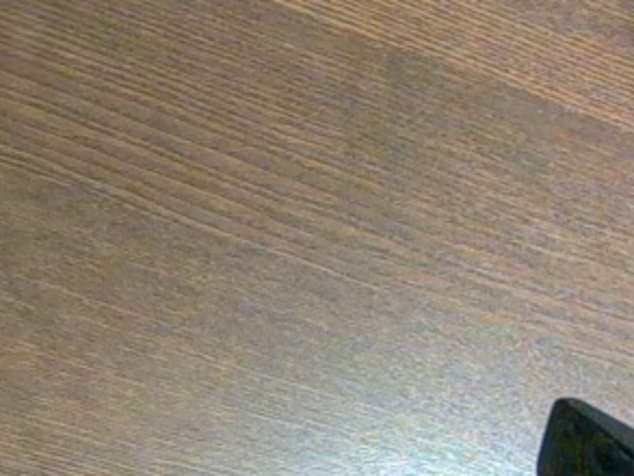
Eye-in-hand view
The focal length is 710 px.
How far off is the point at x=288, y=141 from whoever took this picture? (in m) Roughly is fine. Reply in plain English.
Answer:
In camera coordinates, the point at x=288, y=141 has a depth of 0.31 meters.
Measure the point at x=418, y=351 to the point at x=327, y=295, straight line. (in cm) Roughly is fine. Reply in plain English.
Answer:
The 3D distance between the point at x=418, y=351 and the point at x=327, y=295 comes to 5 centimeters.
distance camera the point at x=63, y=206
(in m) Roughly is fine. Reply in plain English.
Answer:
The camera is separated from the point at x=63, y=206 by 0.29 meters.
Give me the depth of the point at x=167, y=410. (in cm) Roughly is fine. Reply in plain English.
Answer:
The point at x=167, y=410 has a depth from the camera of 32 centimeters.
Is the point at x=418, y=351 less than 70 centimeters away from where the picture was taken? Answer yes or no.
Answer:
Yes.
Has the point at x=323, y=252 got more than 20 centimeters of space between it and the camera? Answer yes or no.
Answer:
Yes.
